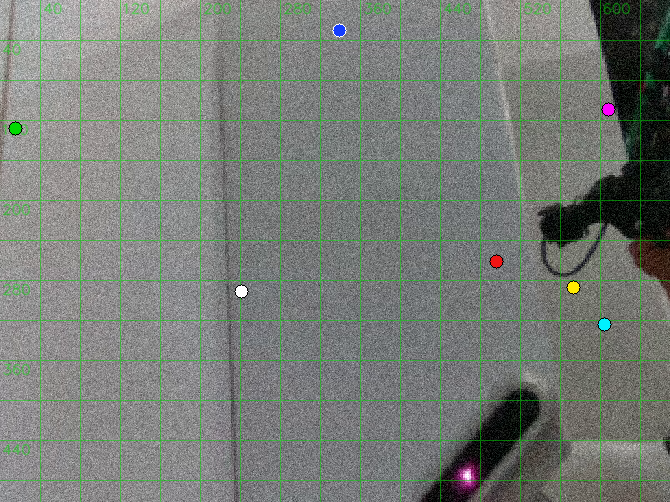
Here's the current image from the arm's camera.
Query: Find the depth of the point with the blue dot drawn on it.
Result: around 34.3 inches
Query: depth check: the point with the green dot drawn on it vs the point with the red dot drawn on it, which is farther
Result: the point with the red dot drawn on it
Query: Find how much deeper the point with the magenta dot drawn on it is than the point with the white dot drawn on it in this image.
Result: around 55.2 inches
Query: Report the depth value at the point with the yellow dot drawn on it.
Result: around 82.4 inches
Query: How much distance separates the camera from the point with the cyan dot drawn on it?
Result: around 80.5 inches
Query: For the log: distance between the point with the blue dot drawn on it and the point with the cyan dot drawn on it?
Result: around 61.0 inches
